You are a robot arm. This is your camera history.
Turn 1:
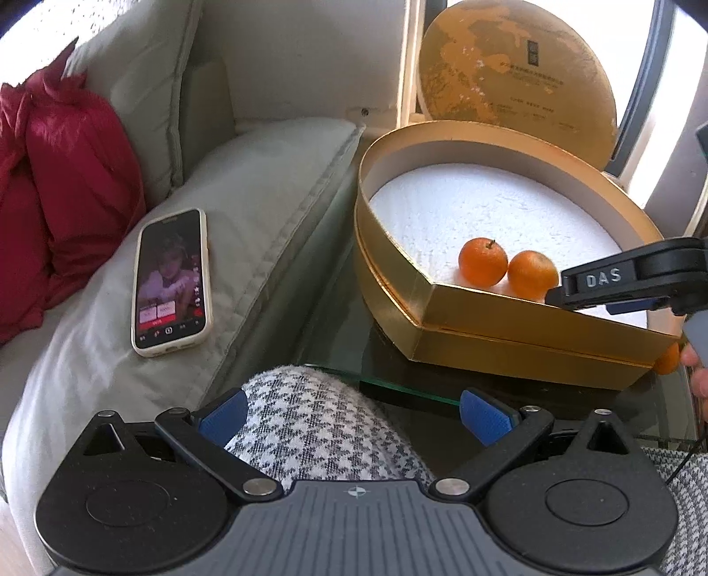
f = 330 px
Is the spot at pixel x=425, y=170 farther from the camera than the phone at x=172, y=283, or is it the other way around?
spot at pixel x=425, y=170

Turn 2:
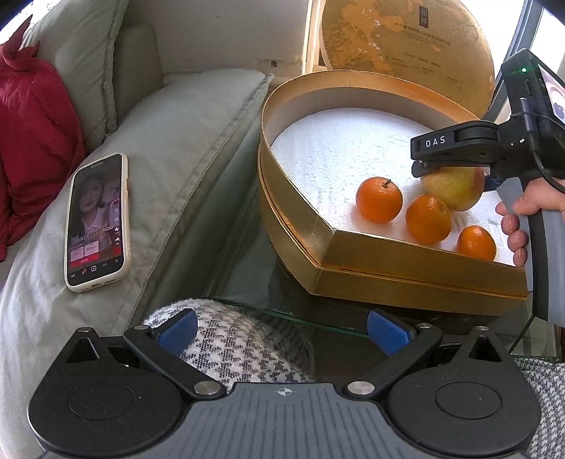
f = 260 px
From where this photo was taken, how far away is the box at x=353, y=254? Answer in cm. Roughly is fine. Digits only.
16

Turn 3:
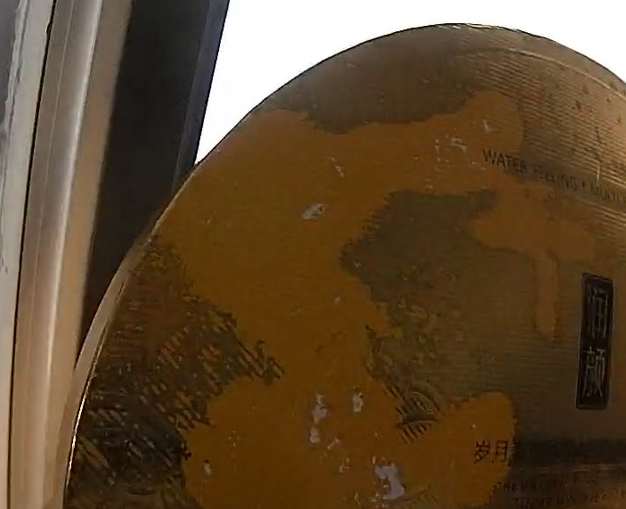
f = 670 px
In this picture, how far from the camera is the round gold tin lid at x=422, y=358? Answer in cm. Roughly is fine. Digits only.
18

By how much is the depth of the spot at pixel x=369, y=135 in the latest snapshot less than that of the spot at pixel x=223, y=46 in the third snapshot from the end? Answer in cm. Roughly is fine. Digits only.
25

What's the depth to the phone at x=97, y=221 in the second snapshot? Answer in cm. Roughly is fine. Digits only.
22

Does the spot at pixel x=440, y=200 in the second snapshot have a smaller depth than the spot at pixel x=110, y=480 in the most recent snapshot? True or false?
false

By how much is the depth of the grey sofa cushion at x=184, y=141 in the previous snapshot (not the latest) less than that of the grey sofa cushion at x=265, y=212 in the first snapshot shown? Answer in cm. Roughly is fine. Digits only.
5

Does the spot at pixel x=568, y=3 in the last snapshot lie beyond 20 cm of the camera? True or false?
true

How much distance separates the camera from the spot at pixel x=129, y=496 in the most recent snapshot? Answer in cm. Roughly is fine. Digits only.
15

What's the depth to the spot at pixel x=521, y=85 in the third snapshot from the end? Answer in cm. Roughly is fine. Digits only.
36

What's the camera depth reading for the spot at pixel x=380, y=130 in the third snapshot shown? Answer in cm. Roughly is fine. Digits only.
19

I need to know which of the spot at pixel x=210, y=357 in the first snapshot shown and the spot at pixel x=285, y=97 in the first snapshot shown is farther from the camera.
spot at pixel x=285, y=97 in the first snapshot shown

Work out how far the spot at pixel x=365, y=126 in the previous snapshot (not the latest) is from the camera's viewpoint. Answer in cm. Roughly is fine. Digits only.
33

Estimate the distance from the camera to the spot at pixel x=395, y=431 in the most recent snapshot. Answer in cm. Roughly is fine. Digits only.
18

